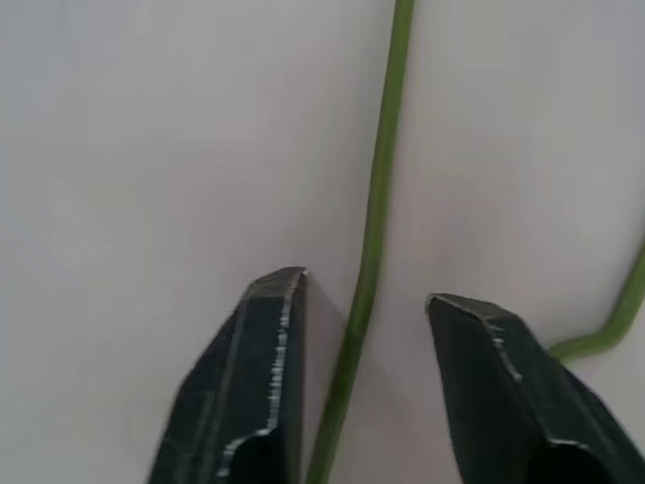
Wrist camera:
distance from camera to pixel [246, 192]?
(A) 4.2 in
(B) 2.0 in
(A) 4.2 in
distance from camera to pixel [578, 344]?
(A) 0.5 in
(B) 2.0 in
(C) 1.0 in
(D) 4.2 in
(D) 4.2 in
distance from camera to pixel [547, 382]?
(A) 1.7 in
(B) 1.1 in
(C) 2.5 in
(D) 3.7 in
(C) 2.5 in
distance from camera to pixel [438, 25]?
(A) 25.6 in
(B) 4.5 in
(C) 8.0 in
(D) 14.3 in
(B) 4.5 in
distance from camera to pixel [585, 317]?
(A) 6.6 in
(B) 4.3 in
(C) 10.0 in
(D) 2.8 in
(B) 4.3 in
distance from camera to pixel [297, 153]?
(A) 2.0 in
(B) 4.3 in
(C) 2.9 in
(B) 4.3 in
